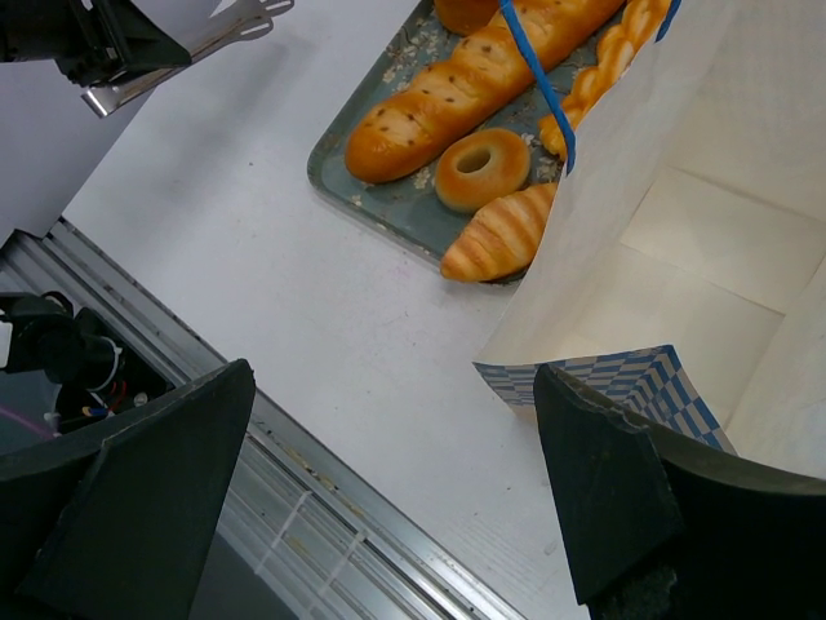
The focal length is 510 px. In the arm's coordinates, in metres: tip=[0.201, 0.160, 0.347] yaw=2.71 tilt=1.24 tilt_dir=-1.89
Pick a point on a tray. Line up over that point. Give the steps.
Tray: at (405, 209)
Where the gripper would land: (521, 455)
Error right in the picture ~ -0.106 m
Error up in the picture ~ 0.259 m
Picture right, in the arm's axes = (cos(yaw), sin(yaw)) = (cos(2.71), sin(2.71)) = (-0.908, 0.418)
Picture up, in the arm's axes = (-sin(yaw), cos(yaw)) = (-0.418, -0.908)
Move = error right * picture right + error up * picture up = -0.106 * (-0.908, 0.418) + 0.259 * (-0.418, -0.908) = (-0.012, -0.279) m
Target = tip + move = (0.201, 0.160) + (-0.012, -0.279) = (0.189, -0.119) m
Length of the move = sqrt((-0.012)**2 + (-0.279)**2) = 0.279 m
Already lined up (within 0.02 m)? 0.279 >= 0.02, so no
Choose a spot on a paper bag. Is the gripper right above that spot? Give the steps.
Paper bag: at (684, 239)
Where the gripper would land: (521, 455)
Error right in the picture ~ 0.160 m
Error up in the picture ~ 0.186 m
Picture right, in the arm's axes = (cos(yaw), sin(yaw)) = (cos(2.71), sin(2.71)) = (-0.908, 0.418)
Picture up, in the arm's axes = (-sin(yaw), cos(yaw)) = (-0.418, -0.908)
Move = error right * picture right + error up * picture up = 0.160 * (-0.908, 0.418) + 0.186 * (-0.418, -0.908) = (-0.223, -0.102) m
Target = tip + move = (0.201, 0.160) + (-0.223, -0.102) = (-0.022, 0.058) m
Length of the move = sqrt((-0.223)**2 + (-0.102)**2) = 0.245 m
Lined up (within 0.02 m)? 0.245 >= 0.02, so no
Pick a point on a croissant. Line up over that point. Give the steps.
Croissant: at (500, 239)
Where the gripper would land: (521, 455)
Error right in the picture ~ 0.000 m
Error up in the picture ~ 0.183 m
Picture right, in the arm's axes = (cos(yaw), sin(yaw)) = (cos(2.71), sin(2.71)) = (-0.908, 0.418)
Picture up, in the arm's axes = (-sin(yaw), cos(yaw)) = (-0.418, -0.908)
Move = error right * picture right + error up * picture up = 0.000 * (-0.908, 0.418) + 0.183 * (-0.418, -0.908) = (-0.076, -0.166) m
Target = tip + move = (0.201, 0.160) + (-0.076, -0.166) = (0.125, -0.006) m
Length of the move = sqrt((-0.076)**2 + (-0.166)**2) = 0.183 m
Already lined up (within 0.02 m)? 0.183 >= 0.02, so no
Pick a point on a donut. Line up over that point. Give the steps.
Donut: at (485, 167)
Where the gripper would land: (521, 455)
Error right in the picture ~ -0.011 m
Error up in the picture ~ 0.268 m
Picture right, in the arm's axes = (cos(yaw), sin(yaw)) = (cos(2.71), sin(2.71)) = (-0.908, 0.418)
Picture up, in the arm's axes = (-sin(yaw), cos(yaw)) = (-0.418, -0.908)
Move = error right * picture right + error up * picture up = -0.011 * (-0.908, 0.418) + 0.268 * (-0.418, -0.908) = (-0.102, -0.248) m
Target = tip + move = (0.201, 0.160) + (-0.102, -0.248) = (0.099, -0.088) m
Length of the move = sqrt((-0.102)**2 + (-0.248)**2) = 0.268 m
Already lined up (within 0.02 m)? 0.268 >= 0.02, so no
